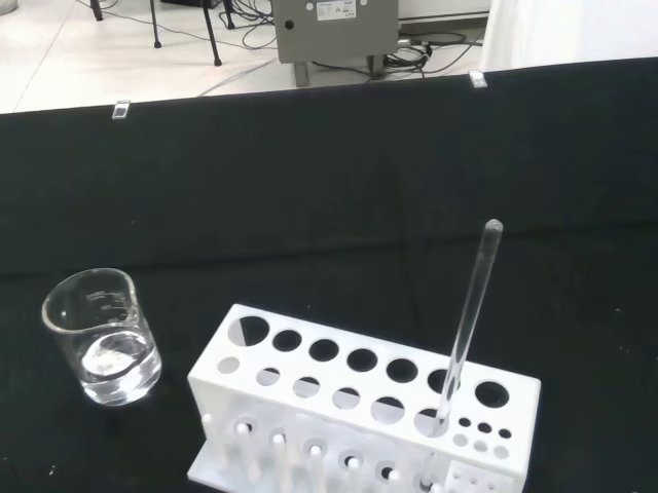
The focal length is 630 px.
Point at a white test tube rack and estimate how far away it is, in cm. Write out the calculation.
Position in the image: (316, 408)
Opposite edges: (191, 387), (526, 471)
Apparent span = sqrt((526 - 191)^2 + (471 - 387)^2) = 345 px
Physical span ≈ 22.7 cm
Depth = focal length * physical span / apparent span = 630 * 22.7 / 345 = 41.5 cm
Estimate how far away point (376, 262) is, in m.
0.628
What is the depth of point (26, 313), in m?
0.604
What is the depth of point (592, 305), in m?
0.572
